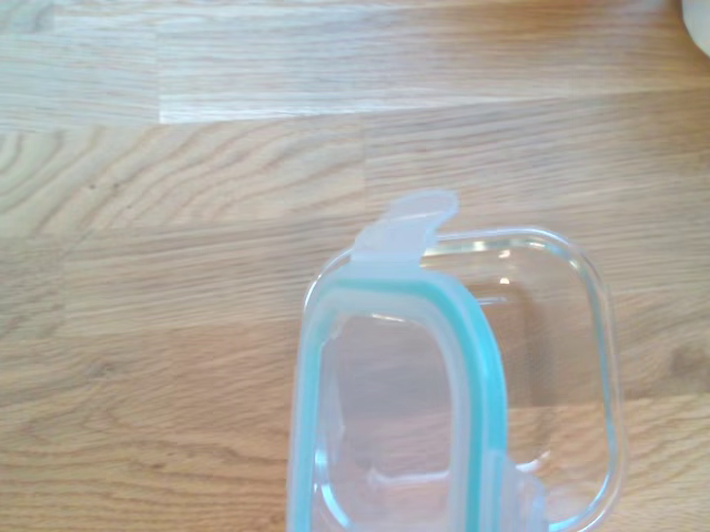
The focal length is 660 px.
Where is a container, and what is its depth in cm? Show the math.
Pixel: (521, 426)
Edge pixels: (298, 361), (616, 361)
Span in the image = 616 - 298 = 318 px
Physical span ≈ 15.5 cm
Depth = focal length × physical span / span in the image = 660 × 15.5 / 318 = 32.2 cm
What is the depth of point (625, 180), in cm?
33.5
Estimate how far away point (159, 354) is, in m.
0.323
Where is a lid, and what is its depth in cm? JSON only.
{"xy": [401, 435], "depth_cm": 31.8}
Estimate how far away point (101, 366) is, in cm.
32.2
